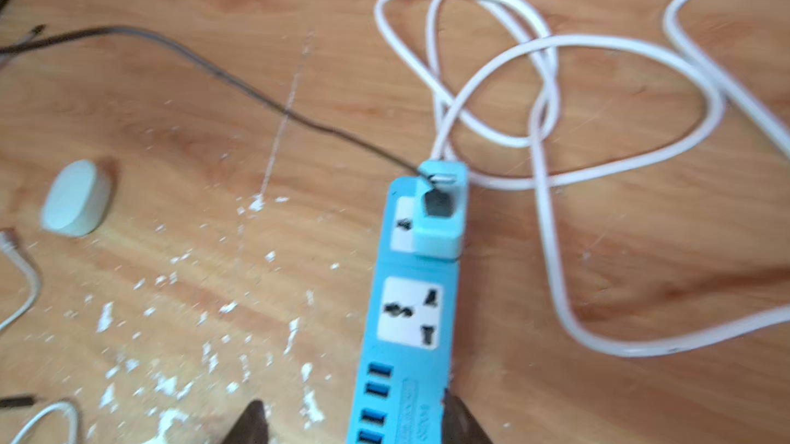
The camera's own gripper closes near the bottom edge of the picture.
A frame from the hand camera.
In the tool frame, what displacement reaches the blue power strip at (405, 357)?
right 2.6 centimeters, down 7.1 centimeters, forward 8.5 centimeters
